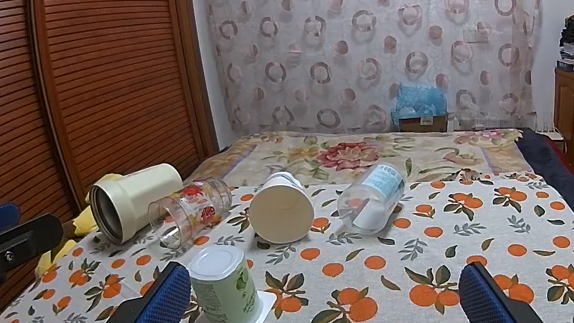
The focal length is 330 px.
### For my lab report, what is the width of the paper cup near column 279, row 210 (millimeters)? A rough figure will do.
71

